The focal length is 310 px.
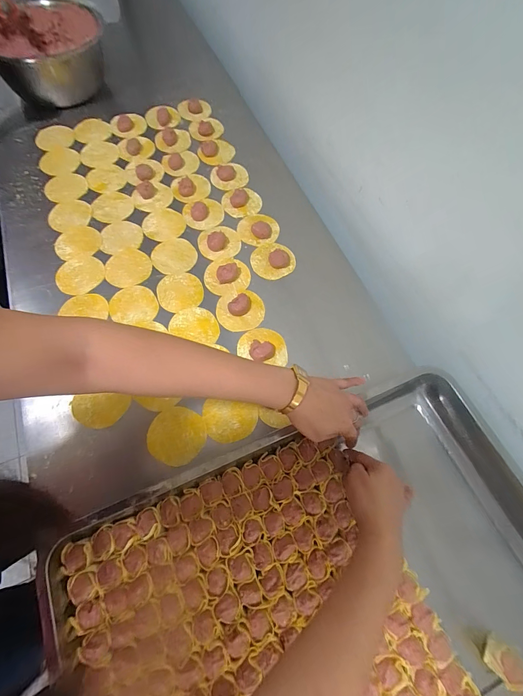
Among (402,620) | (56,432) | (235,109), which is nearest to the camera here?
(402,620)

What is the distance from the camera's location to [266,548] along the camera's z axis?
1.290 ft

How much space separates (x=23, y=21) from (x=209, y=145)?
0.479 m

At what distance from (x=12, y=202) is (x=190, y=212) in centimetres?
35.9

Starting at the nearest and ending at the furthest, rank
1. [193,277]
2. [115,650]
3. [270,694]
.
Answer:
[270,694]
[115,650]
[193,277]

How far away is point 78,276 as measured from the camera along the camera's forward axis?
538 mm

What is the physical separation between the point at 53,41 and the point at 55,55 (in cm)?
10.1

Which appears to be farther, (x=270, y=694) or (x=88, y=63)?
(x=88, y=63)

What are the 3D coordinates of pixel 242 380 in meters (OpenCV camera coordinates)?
(-0.021, 0.032, 0.320)

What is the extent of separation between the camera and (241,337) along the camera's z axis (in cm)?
52.6

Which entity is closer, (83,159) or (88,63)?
(83,159)

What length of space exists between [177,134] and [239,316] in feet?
1.608

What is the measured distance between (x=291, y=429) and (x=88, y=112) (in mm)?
848

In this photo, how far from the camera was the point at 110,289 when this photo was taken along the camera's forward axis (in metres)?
0.535

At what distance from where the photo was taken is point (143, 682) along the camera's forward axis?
33.8 centimetres

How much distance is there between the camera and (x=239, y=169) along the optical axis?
0.659 metres

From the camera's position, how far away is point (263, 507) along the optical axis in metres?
0.411

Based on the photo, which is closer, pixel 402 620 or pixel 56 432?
pixel 402 620

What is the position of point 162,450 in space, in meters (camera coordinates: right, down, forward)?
(-0.145, 0.146, 0.447)

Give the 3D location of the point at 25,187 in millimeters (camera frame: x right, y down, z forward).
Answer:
(-498, -339, 606)

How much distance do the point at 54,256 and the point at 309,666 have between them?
0.663 meters

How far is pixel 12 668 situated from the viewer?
0.354 m

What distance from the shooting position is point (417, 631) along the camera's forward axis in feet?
1.253
